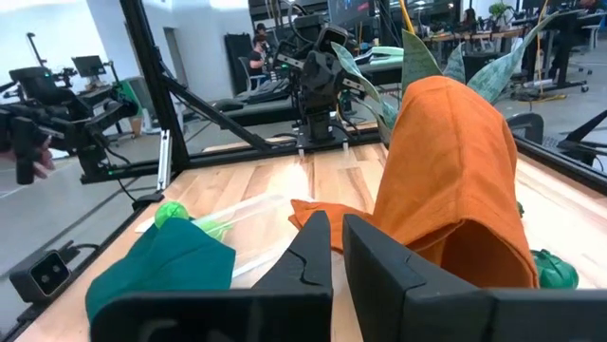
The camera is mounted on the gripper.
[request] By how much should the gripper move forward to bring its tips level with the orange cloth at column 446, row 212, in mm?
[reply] Close to 48 millimetres.
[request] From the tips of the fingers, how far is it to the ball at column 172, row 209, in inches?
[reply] It measures 16.5 inches.
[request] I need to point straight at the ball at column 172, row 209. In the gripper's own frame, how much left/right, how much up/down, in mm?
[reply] You'd move 213 millimetres to the left and 159 millimetres down.
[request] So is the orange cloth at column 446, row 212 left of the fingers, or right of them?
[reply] Right!
